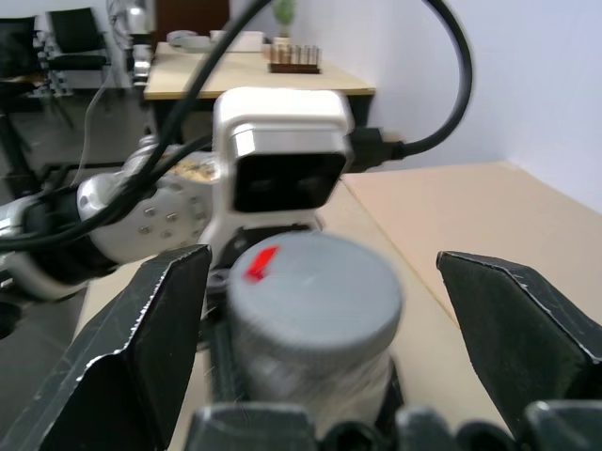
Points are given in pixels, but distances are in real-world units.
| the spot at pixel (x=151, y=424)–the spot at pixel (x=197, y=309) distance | 3 centimetres. |
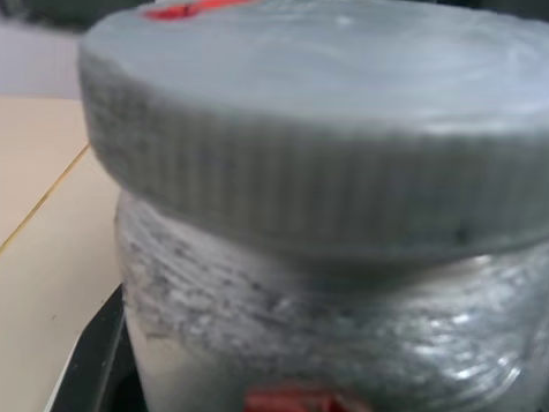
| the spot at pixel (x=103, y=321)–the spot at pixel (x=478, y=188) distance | 6 centimetres. |
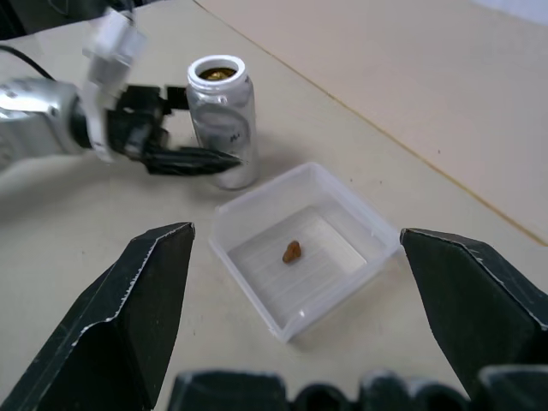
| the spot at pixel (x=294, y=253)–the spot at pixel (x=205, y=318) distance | 8 centimetres. |
